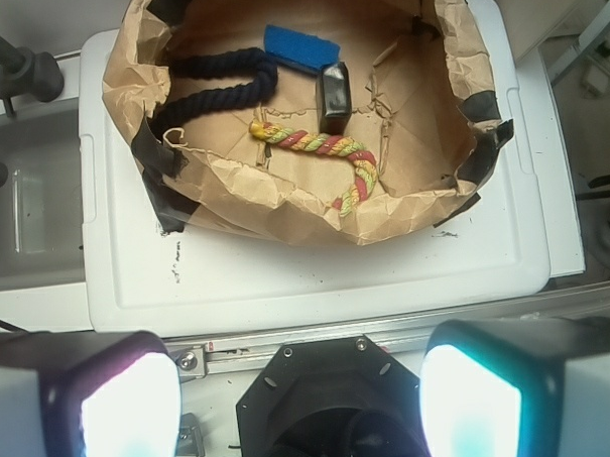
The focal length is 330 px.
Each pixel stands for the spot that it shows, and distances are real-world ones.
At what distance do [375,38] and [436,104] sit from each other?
3.52 inches

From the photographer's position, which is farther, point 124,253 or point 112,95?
point 124,253

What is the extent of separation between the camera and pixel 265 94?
12.22 inches

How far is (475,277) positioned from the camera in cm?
31.5

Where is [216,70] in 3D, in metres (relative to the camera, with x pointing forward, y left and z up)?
(0.307, 0.083, 0.149)

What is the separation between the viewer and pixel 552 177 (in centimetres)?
32.6

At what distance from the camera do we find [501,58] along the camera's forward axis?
1.084 feet

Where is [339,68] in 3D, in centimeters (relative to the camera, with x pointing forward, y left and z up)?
(29.1, -3.0, 14.1)

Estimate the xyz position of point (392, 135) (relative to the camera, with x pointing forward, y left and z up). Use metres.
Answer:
(0.318, -0.083, 0.088)

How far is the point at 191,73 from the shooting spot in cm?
30.8

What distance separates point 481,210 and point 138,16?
0.328 meters

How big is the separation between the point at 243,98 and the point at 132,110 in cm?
12.6

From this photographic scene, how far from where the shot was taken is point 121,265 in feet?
1.005

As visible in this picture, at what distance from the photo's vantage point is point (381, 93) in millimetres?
320

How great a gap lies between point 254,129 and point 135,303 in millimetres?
198

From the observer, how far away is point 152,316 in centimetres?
30.2

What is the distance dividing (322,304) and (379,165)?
0.459ft

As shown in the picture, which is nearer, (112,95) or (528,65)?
(112,95)

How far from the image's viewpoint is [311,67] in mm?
309

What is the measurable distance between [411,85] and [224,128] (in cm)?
18.3

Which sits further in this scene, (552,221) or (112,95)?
(552,221)
